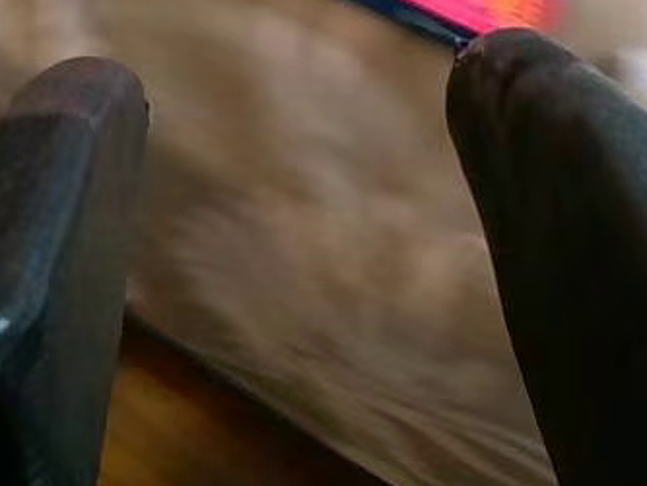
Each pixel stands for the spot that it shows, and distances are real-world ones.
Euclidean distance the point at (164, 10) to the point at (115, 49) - 24 millimeters
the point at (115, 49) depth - 283 millimeters
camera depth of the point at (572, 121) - 71 millimeters
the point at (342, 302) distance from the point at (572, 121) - 210 millimeters
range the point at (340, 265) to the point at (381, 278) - 15 millimeters
